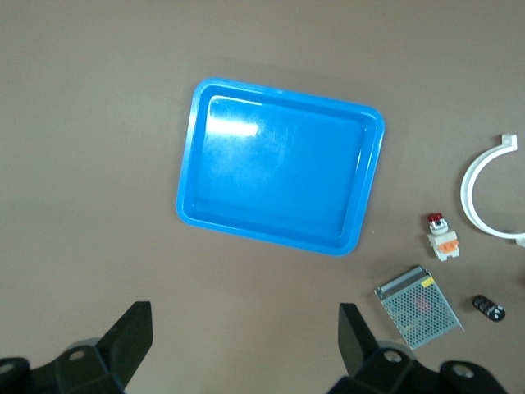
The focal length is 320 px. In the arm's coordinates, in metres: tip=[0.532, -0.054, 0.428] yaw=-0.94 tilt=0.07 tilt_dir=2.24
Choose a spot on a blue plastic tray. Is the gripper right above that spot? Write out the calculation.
Blue plastic tray: at (280, 163)
Going straight down, the gripper lands at: (275, 212)
Error right in the image ≈ 0.010 m
Error up in the image ≈ 0.090 m
Image right, in the arm's axes = (cos(yaw), sin(yaw)) = (cos(-0.94), sin(-0.94)) = (0.590, -0.808)
Image up, in the arm's axes = (-sin(yaw), cos(yaw)) = (0.808, 0.590)
Move = error right · image right + error up · image up = 0.010 · (0.590, -0.808) + 0.090 · (0.808, 0.590) = (0.079, 0.045) m
New position = tip + move = (0.532, -0.054) + (0.079, 0.045) = (0.611, -0.009) m
Length of the move = √(0.079² + 0.045²) = 0.091 m
Lined up (within 0.02 m)? 0.091 ≥ 0.02, so no
